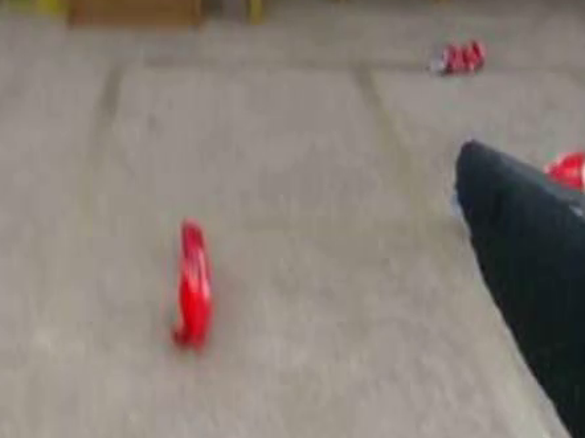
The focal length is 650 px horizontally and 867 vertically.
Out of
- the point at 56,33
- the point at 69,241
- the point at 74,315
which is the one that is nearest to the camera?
the point at 74,315

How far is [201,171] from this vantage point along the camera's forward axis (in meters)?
1.247

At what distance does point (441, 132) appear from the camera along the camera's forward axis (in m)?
1.451

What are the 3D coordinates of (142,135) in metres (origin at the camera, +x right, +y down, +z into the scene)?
(-0.318, -0.131, 1.329)

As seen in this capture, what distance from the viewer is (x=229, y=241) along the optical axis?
1.083 metres

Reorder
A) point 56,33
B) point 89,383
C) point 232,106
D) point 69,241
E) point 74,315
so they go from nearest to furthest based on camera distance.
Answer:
point 89,383, point 74,315, point 69,241, point 232,106, point 56,33

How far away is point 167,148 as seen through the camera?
51.12 inches

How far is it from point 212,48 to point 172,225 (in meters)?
0.735

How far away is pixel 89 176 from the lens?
119.0 centimetres

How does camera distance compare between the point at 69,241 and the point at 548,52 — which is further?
the point at 548,52

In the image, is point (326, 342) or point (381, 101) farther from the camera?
point (381, 101)

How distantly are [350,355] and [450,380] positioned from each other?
12.6 centimetres

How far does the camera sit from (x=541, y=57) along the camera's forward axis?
1.835m

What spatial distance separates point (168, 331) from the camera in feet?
2.973

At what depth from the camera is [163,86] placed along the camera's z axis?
1.523 m

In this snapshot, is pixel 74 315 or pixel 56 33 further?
pixel 56 33

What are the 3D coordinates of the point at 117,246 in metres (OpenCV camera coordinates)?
(-0.289, 0.035, 1.034)

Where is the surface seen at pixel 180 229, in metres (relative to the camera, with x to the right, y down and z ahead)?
(-0.193, 0.014, 1.093)

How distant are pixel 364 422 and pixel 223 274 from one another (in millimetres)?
291

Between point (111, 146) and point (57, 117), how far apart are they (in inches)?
7.17

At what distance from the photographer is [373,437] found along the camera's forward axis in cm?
82.0

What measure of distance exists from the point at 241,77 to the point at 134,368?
0.864 m

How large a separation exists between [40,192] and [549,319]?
1.129 metres
